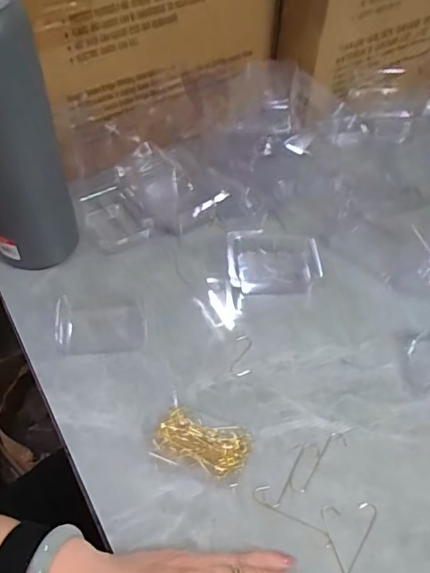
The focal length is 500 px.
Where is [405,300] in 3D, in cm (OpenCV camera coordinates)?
(17.9, 1.9, 49.2)

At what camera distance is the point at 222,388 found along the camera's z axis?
16.47 inches

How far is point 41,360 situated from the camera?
43.2cm

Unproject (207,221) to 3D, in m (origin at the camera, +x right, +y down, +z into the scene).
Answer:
(-0.009, -0.061, 0.555)

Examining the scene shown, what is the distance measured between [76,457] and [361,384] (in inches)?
9.60

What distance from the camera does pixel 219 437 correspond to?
378 mm

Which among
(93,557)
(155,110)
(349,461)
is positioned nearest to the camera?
(93,557)

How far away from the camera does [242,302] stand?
0.493 m

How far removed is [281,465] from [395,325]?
18.1 centimetres

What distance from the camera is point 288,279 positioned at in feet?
1.671

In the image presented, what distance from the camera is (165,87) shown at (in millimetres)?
608

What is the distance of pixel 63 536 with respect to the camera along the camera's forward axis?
290 mm

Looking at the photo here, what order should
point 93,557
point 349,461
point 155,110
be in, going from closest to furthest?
point 93,557, point 349,461, point 155,110

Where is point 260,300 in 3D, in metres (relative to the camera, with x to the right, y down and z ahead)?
(0.043, 0.019, 0.494)

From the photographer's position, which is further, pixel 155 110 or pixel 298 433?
pixel 155 110

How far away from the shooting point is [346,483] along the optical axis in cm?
36.1

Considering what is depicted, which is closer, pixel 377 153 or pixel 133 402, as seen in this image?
pixel 133 402

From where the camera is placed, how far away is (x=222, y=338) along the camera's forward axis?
0.459 m

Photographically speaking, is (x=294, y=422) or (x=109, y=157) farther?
(x=109, y=157)

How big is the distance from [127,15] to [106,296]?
0.274m

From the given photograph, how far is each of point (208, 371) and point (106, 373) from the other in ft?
0.290

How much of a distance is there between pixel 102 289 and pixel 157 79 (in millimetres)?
250

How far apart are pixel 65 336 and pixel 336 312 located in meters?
0.251
